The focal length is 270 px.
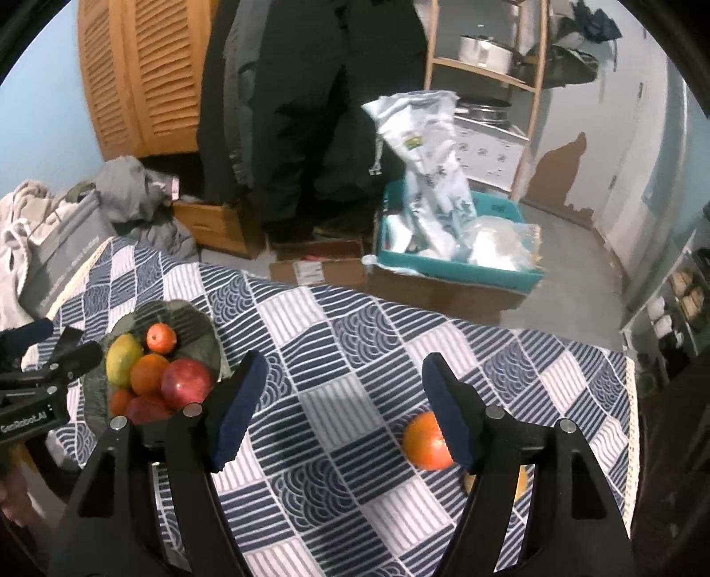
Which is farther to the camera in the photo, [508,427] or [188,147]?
[188,147]

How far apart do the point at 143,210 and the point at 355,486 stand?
923 mm

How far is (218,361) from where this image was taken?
314 mm

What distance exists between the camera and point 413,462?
0.766 feet

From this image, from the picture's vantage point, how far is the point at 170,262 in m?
0.413

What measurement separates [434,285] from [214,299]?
1.307 feet

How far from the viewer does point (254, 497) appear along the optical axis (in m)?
0.207

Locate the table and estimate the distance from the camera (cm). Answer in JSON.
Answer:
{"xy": [337, 337], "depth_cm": 34.2}

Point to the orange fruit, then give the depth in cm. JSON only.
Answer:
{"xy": [424, 440], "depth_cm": 23.1}

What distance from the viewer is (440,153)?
515 mm

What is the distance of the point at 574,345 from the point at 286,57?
2.310 feet

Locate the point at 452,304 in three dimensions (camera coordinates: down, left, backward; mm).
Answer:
(36, -232, -552)

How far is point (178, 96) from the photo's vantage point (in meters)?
0.523

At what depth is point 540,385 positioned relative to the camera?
295 millimetres

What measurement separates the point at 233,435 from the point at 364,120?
1.824 ft

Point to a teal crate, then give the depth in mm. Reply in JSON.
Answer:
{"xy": [462, 266], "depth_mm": 471}

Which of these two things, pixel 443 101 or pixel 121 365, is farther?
pixel 443 101

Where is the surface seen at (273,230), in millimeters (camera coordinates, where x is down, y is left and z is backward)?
(-186, 229, -857)

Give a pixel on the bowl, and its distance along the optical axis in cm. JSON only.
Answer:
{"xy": [195, 320], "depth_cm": 35.4}

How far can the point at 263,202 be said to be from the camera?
0.570 metres

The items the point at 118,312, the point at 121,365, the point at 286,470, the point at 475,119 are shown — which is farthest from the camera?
the point at 475,119
